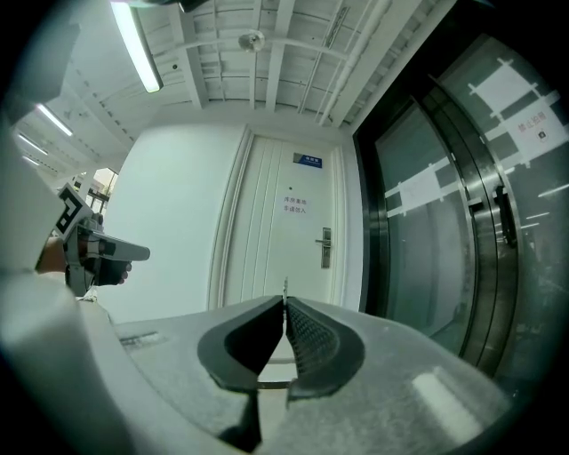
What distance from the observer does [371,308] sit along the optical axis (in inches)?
35.57

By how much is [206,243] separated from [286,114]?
60.35 inches

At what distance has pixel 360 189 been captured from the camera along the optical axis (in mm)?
1177

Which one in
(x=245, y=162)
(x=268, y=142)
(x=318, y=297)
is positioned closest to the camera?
(x=318, y=297)

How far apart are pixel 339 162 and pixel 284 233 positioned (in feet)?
2.880

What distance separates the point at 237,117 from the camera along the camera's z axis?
113.7 centimetres

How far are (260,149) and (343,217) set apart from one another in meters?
0.964

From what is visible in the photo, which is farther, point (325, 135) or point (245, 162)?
point (325, 135)

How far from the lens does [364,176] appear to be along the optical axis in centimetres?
113.7

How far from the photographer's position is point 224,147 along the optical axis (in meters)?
1.045

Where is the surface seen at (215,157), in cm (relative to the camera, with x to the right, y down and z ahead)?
(-60.5, -60.2, 101.2)

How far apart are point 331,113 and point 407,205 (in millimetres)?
1364

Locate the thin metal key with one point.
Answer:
(285,286)

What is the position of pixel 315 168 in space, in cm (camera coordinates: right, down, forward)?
(27.6, -54.7, 117.6)

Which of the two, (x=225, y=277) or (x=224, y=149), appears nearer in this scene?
(x=225, y=277)

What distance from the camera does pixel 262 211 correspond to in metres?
1.036

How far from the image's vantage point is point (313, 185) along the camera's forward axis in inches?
44.85

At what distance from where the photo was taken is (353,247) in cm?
104.8
